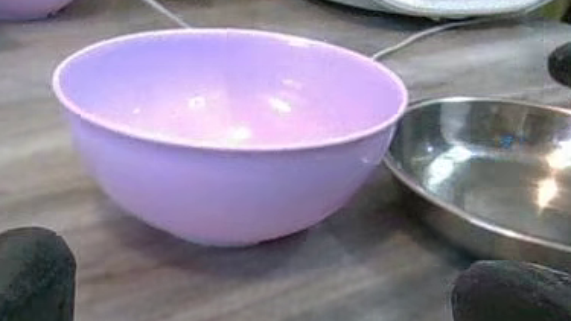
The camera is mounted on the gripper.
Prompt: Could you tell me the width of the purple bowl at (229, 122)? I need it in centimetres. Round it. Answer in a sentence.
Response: Edge to edge, the purple bowl at (229, 122) spans 11 centimetres.

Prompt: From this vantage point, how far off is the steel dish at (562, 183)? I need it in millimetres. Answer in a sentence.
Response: Measured from the camera, the steel dish at (562, 183) is 299 millimetres away.

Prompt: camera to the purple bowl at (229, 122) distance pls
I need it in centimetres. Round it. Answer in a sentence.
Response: From the viewpoint of this photo, the purple bowl at (229, 122) is 31 centimetres away.

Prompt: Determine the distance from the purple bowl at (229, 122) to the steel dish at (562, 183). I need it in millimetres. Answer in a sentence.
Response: The real-world distance between the purple bowl at (229, 122) and the steel dish at (562, 183) is approximately 166 millimetres.

